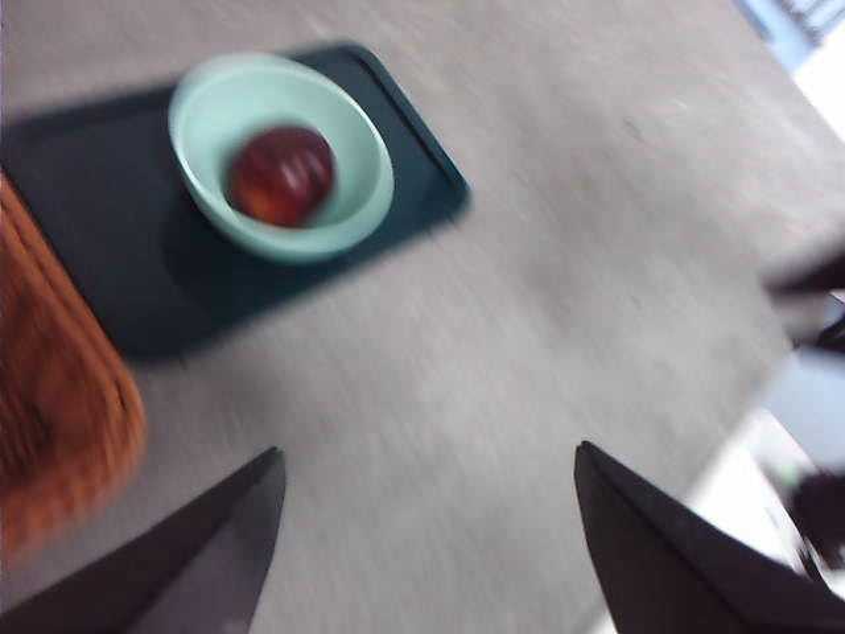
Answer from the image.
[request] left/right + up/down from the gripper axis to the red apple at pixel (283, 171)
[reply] Go 8.5 cm to the left and 3.0 cm up.
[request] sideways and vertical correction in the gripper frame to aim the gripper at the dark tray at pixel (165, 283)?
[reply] To center the dark tray at pixel (165, 283) on the tool axis, the gripper moves 15.0 cm to the left and 2.9 cm down.
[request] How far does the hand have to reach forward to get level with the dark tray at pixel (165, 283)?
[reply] 21.8 cm forward.
